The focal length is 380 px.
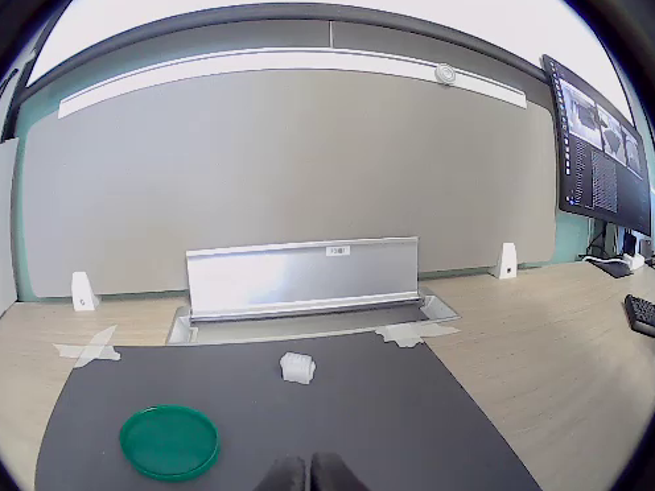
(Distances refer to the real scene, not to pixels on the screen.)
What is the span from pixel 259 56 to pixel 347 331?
364 mm

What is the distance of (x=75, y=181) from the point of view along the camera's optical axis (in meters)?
0.401

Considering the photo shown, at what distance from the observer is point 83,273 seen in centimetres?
43.7

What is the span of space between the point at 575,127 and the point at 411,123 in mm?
390

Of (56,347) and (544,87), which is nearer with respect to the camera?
(56,347)

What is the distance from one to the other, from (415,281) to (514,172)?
25.8cm

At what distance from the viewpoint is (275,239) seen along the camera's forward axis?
487mm

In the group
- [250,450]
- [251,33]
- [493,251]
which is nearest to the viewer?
[250,450]

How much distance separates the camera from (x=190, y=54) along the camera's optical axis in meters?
0.409

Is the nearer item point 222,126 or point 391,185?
point 222,126

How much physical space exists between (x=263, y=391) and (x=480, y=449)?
0.192 meters

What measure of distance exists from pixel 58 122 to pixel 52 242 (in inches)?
7.85

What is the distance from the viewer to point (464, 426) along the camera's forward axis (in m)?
0.238

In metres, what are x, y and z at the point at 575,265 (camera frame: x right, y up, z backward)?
(0.554, -0.032, -0.629)

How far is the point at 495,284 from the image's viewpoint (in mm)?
539

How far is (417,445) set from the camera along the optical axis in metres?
0.224

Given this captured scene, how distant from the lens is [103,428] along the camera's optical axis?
0.210m

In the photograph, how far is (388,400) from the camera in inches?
11.13

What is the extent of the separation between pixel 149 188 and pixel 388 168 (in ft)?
1.048

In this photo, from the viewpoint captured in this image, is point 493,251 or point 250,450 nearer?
point 250,450

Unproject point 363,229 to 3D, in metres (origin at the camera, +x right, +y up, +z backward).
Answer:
(0.048, 0.022, -0.505)

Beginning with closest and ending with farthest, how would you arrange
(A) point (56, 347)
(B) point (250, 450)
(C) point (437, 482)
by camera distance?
(C) point (437, 482) < (B) point (250, 450) < (A) point (56, 347)

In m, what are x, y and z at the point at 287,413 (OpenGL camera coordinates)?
(-0.031, -0.131, -0.267)
